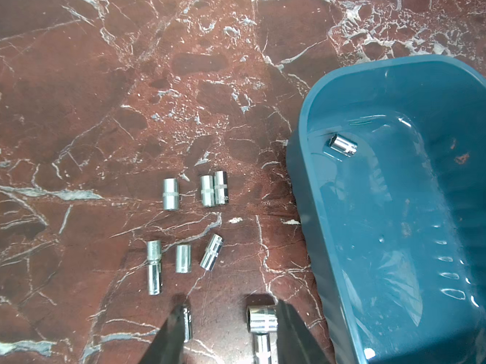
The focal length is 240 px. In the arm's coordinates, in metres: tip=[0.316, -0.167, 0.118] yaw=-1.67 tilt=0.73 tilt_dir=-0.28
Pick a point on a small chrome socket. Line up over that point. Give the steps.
Small chrome socket: pixel (214, 244)
Spot straight below the gripper: (212, 277)
Error right in the image ≈ 0.001 m
Error up in the image ≈ 0.023 m
Image right, in the arm's axes = (cos(yaw), sin(yaw)) = (cos(-1.67), sin(-1.67)) = (-0.099, -0.995)
Image up, in the arm's axes = (-sin(yaw), cos(yaw)) = (0.995, -0.099)
Move = error right · image right + error up · image up = 0.001 · (-0.099, -0.995) + 0.023 · (0.995, -0.099) = (0.023, -0.003) m
New position = tip + move = (0.316, -0.167) + (0.023, -0.003) = (0.339, -0.170) m
Length of the move = √(0.023² + (-0.003)²) = 0.023 m
Already lined up (within 0.02 m)? 0.023 ≥ 0.02, so no
